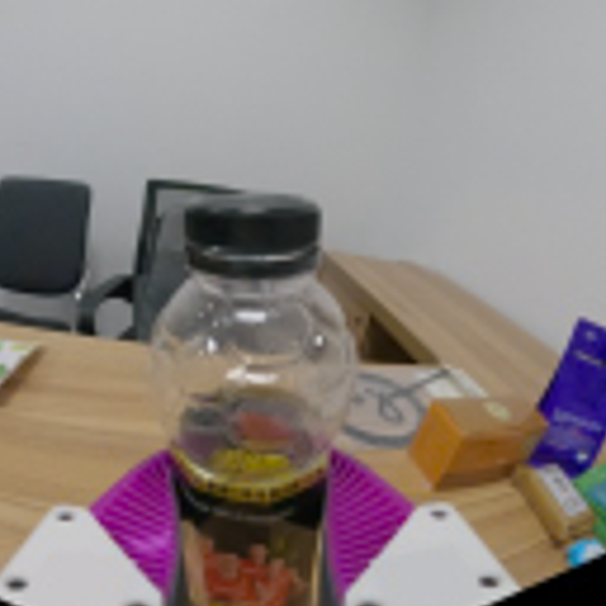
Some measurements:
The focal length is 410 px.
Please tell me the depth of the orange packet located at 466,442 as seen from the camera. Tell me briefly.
37.0cm from the camera.
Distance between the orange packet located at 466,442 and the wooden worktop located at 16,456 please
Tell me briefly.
About 42.0cm apart.
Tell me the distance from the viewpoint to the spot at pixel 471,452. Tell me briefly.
The camera is 37.9cm from the spot at pixel 471,452.
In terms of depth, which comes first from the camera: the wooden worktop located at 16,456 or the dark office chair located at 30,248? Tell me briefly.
The wooden worktop is nearer the lens.
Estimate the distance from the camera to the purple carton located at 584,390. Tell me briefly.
Somewhere near 43.1cm.
